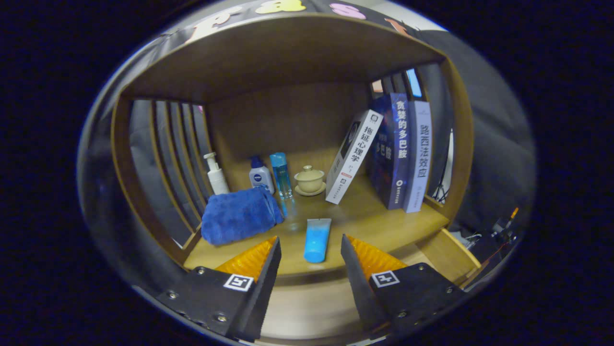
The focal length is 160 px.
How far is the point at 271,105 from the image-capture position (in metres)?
0.411

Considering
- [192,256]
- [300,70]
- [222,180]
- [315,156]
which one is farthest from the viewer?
[315,156]

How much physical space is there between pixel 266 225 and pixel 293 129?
12.62 inches

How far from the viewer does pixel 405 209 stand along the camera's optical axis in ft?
0.948

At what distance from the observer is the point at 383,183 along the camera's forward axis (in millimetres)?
345

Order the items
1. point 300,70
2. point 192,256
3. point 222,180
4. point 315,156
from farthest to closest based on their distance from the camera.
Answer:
point 315,156, point 222,180, point 300,70, point 192,256

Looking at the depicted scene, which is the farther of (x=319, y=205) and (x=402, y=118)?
(x=319, y=205)

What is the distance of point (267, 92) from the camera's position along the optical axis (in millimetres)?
392

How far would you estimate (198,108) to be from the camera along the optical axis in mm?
343

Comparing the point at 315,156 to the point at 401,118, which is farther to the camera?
the point at 315,156

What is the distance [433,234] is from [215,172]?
549 mm

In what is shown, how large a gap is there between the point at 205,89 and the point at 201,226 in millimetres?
351

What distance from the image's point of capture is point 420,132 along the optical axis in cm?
21.5

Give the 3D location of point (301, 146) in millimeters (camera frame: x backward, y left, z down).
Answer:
(-473, 29, -115)

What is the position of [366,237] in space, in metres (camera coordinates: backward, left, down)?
(-0.246, -0.096, 0.117)

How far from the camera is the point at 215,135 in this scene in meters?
0.413

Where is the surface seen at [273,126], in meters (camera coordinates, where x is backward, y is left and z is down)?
(-0.436, 0.112, -0.180)

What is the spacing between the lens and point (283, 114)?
0.427 m

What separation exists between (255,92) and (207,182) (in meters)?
0.335

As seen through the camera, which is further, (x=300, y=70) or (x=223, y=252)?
(x=300, y=70)

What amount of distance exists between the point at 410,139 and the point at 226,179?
0.526 m

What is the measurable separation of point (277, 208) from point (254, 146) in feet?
0.831

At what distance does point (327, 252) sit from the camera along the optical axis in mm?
227
